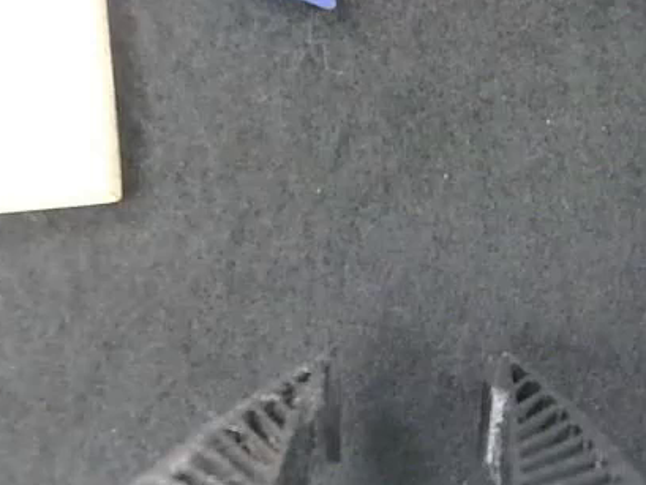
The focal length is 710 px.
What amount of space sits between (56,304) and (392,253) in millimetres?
74

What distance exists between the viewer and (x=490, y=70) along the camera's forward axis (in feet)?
0.530

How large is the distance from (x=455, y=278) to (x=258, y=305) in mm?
45

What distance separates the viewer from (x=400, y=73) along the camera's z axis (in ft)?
0.536

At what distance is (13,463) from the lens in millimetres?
160

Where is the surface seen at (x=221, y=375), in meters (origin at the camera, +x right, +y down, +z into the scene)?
(-0.022, 0.029, 0.160)

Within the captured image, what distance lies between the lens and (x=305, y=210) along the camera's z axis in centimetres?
16.2

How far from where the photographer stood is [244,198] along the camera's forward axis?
6.44 inches

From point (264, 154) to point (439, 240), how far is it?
0.044 m

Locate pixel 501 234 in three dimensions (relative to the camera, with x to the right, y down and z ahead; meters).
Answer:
(0.040, -0.002, 0.157)

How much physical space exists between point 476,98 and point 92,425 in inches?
4.39

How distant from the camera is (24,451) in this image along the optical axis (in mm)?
160

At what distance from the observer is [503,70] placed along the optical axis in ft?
0.529

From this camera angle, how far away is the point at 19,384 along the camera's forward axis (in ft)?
0.532

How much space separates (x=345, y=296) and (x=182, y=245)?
0.124 ft

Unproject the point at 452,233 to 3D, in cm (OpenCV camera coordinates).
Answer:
(2.9, -0.2, 15.8)

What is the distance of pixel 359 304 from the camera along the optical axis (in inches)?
6.25
